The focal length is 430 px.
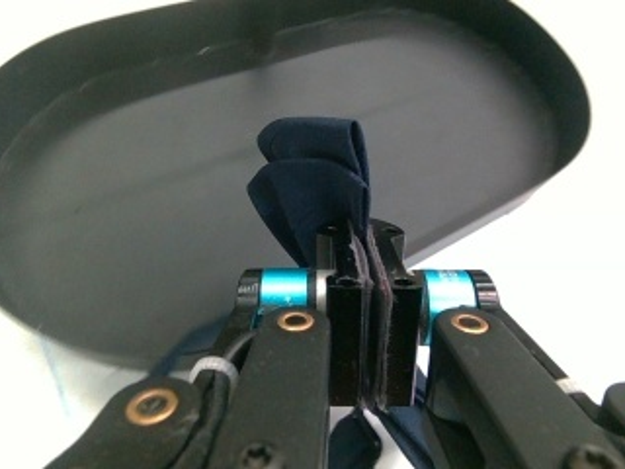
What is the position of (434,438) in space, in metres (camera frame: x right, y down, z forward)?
(0.021, 0.036, 0.074)

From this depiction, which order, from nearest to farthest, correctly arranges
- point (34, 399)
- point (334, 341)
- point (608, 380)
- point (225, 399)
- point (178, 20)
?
1. point (225, 399)
2. point (334, 341)
3. point (34, 399)
4. point (608, 380)
5. point (178, 20)

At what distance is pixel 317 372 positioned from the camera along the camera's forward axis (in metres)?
0.06

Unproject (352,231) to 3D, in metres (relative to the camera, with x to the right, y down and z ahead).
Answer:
(0.010, -0.001, 0.107)

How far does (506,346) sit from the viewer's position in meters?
0.07

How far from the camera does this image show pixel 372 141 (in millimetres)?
220

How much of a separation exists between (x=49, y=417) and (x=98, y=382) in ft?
0.06

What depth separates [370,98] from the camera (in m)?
0.23

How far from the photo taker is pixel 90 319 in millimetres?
157

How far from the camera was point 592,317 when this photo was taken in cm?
19.6

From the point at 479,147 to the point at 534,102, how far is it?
0.06 metres

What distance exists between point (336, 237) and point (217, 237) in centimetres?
8.7

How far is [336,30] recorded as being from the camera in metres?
0.25

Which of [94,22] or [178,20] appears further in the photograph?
[178,20]

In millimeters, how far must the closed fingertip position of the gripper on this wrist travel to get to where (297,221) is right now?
20

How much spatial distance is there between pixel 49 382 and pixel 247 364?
12.1cm

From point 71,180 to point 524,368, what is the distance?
18.4 centimetres

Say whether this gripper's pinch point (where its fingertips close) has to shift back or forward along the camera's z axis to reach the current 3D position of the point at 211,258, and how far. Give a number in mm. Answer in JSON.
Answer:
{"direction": "forward", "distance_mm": 62}

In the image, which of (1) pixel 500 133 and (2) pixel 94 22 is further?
(1) pixel 500 133

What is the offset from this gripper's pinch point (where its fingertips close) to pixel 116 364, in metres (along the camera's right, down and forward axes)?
(-0.080, 0.039, 0.038)

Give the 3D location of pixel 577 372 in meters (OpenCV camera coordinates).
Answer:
(0.115, 0.060, 0.183)

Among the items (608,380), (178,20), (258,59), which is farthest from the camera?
(258,59)

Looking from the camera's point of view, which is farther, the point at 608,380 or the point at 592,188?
the point at 592,188

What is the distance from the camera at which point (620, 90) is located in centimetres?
27.9

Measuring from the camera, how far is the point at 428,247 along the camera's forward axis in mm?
193

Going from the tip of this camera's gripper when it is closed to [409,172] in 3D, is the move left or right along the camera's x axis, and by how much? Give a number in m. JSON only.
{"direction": "right", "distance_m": 0.039}

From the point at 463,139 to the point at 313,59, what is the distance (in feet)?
0.31
